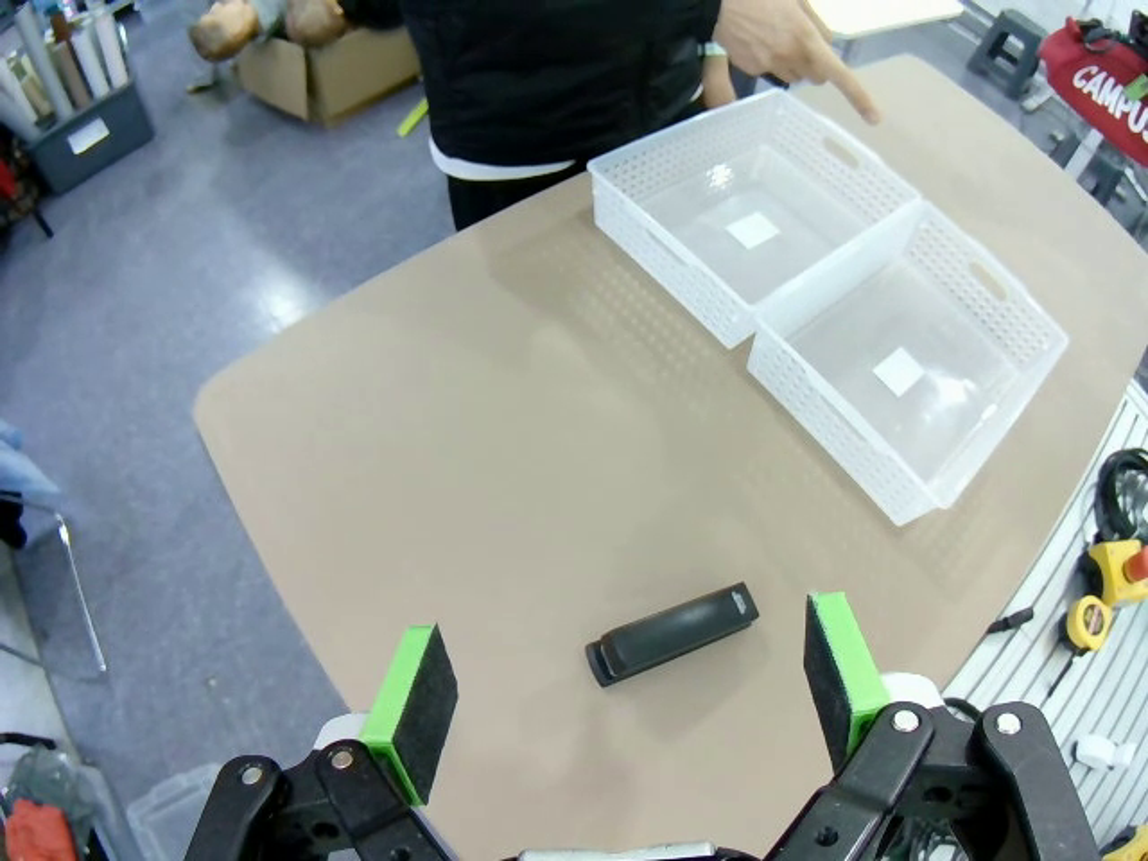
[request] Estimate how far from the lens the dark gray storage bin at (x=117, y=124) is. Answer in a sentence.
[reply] The depth is 75.4 in.
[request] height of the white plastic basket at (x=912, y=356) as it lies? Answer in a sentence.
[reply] It stands 2.9 in high.
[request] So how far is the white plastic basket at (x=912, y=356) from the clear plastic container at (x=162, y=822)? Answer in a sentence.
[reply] I get 64.4 in.
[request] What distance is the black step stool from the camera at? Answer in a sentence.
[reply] The camera is 95.8 in from the black step stool.
